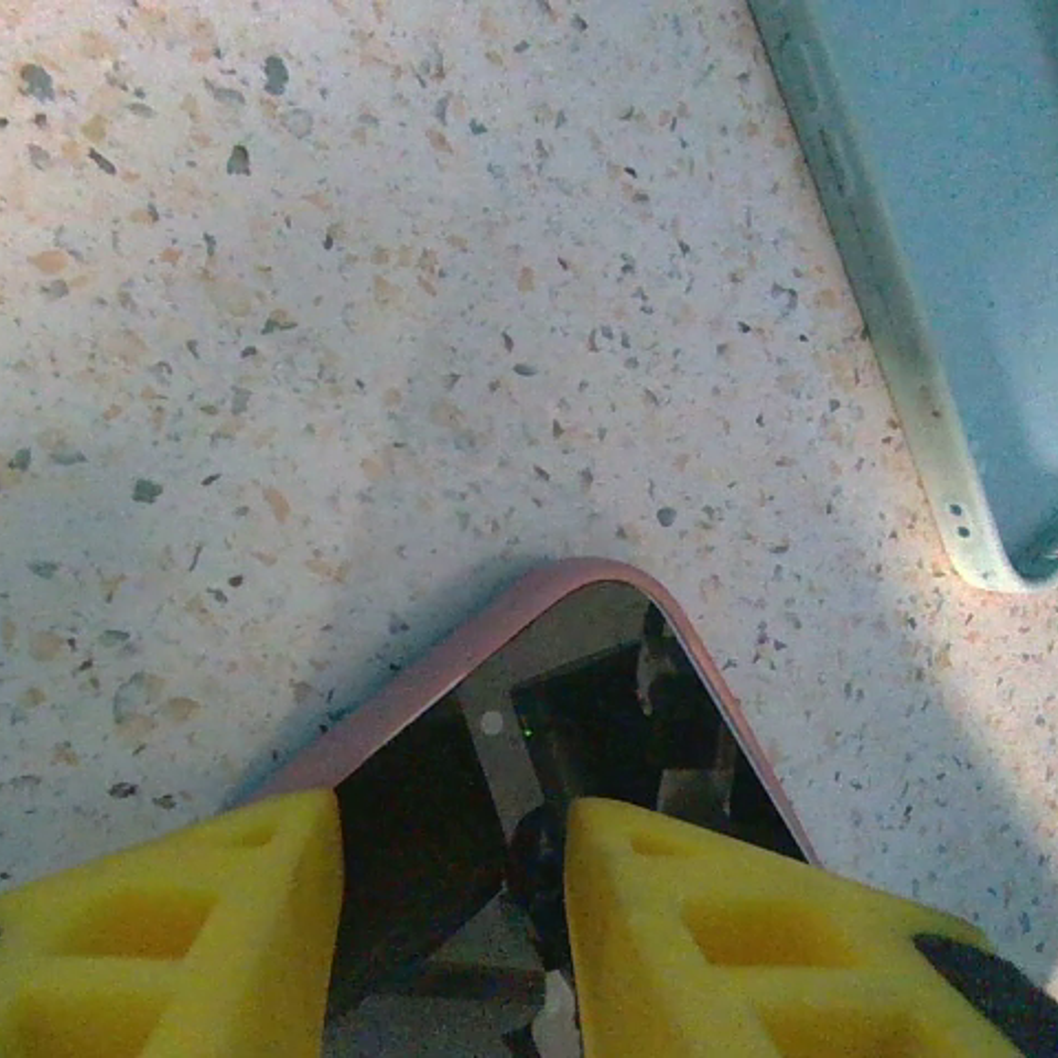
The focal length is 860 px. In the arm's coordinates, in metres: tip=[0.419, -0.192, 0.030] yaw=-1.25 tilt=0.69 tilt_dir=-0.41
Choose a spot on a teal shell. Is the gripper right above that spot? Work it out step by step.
Teal shell: at (968, 243)
Going straight down, the gripper lands at: (419, 823)
Offset right in the picture ≈ 0.113 m
Offset up in the picture ≈ 0.088 m
Picture right, in the arm's axes = (cos(yaw), sin(yaw)) = (cos(-1.25), sin(-1.25)) = (0.315, -0.949)
Picture up, in the arm's axes = (-sin(yaw), cos(yaw)) = (0.949, 0.315)
Move = offset right × picture right + offset up × picture up = 0.113 × (0.315, -0.949) + 0.088 × (0.949, 0.315) = (0.119, -0.080) m
Goal = tip + move = (0.419, -0.192) + (0.119, -0.080) = (0.538, -0.272) m
Length of the move = √(0.119² + (-0.080)²) = 0.143 m
Lined up (within 0.02 m)? 0.143 ≥ 0.02, so no
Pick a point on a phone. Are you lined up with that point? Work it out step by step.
Phone: at (594, 675)
Going straight down, the gripper lands at: (419, 823)
Offset right in the picture ≈ 0.025 m
Offset up in the picture ≈ 0.015 m
Picture right, in the arm's axes = (cos(yaw), sin(yaw)) = (cos(-1.25), sin(-1.25)) = (0.315, -0.949)
Picture up, in the arm's axes = (-sin(yaw), cos(yaw)) = (0.949, 0.315)
Move = offset right × picture right + offset up × picture up = 0.025 × (0.315, -0.949) + 0.015 × (0.949, 0.315) = (0.022, -0.019) m
Goal = tip + move = (0.419, -0.192) + (0.022, -0.019) = (0.441, -0.211) m
Length of the move = √(0.022² + (-0.019)²) = 0.029 m
Lined up (within 0.02 m)? 0.029 ≥ 0.02, so no
